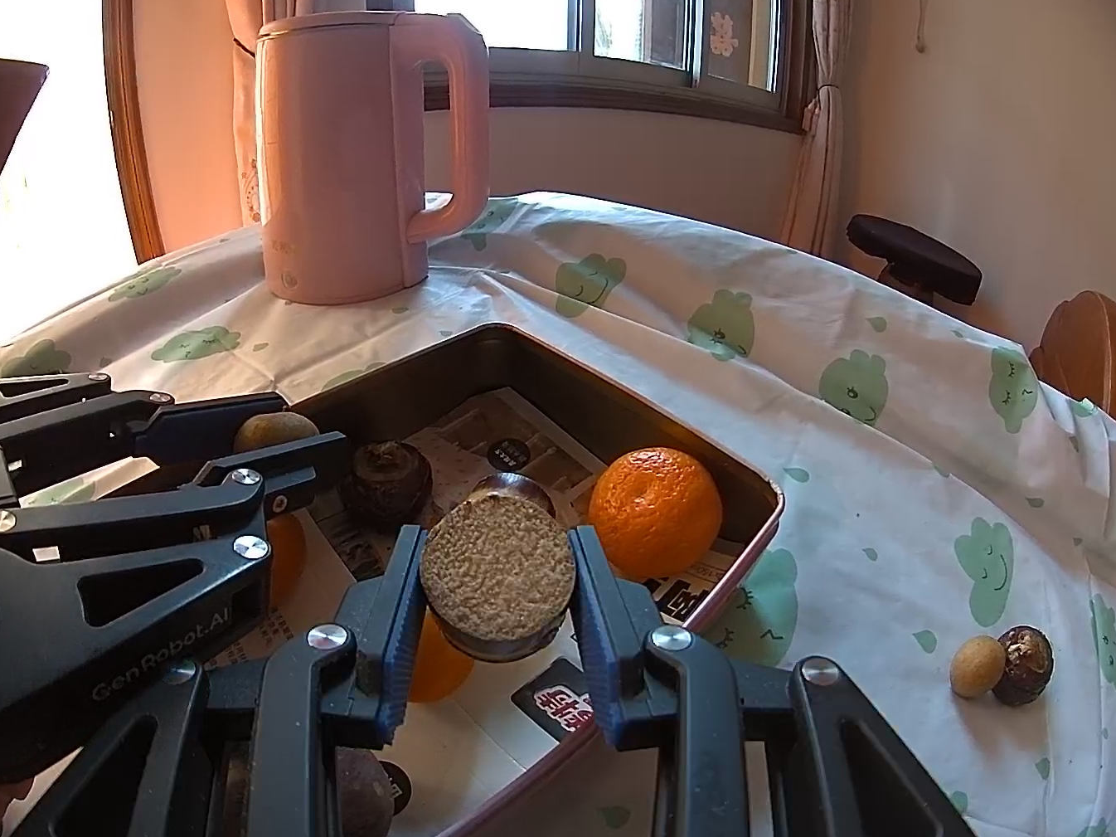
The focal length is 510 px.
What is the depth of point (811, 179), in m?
1.683
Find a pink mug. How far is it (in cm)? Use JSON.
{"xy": [351, 223], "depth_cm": 33.1}
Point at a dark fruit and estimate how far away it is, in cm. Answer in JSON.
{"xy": [388, 481], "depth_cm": 18.4}
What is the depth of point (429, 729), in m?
0.129
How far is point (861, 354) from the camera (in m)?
0.243
